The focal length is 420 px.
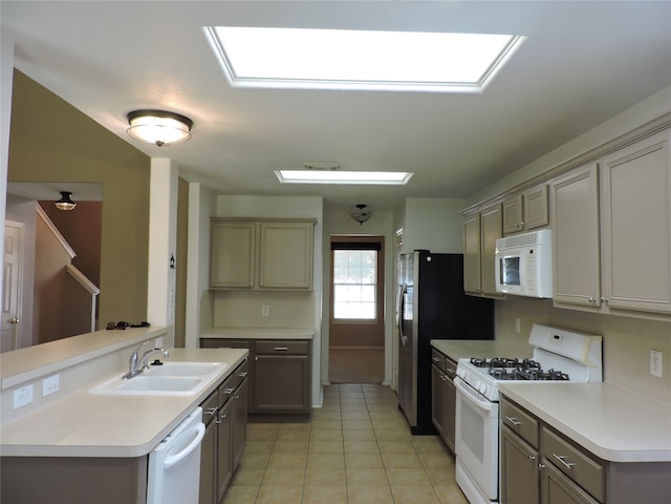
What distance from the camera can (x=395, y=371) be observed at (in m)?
5.38

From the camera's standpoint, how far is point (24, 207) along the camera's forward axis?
15.3 feet

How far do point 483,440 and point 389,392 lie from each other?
295 cm

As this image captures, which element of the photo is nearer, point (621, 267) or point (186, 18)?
point (186, 18)

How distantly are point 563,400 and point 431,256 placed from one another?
2.08 meters

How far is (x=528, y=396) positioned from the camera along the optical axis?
2.14 meters

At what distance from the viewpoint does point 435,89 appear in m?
2.01

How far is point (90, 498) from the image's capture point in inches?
58.1

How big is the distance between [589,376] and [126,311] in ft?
11.6

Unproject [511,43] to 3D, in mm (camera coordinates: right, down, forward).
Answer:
(694, -822, 1646)

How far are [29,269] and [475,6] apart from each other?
17.6 feet

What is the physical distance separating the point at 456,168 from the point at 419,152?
58cm

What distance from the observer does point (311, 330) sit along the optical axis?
462 centimetres

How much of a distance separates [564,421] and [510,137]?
1715 mm

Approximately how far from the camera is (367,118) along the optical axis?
2.37 metres

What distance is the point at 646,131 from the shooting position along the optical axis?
1.77 meters

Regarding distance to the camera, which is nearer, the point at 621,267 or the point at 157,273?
the point at 621,267

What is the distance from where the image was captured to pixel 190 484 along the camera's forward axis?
73.2 inches

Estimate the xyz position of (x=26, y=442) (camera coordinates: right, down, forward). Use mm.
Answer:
(-1098, 677, 1480)

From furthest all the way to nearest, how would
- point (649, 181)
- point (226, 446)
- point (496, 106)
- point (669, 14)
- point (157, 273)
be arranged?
point (157, 273) > point (226, 446) > point (496, 106) > point (649, 181) > point (669, 14)

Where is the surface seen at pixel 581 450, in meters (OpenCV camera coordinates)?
(0.98, 0.79, 1.66)

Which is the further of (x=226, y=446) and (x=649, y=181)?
(x=226, y=446)

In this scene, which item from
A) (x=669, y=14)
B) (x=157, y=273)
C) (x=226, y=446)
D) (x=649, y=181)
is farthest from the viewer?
(x=157, y=273)
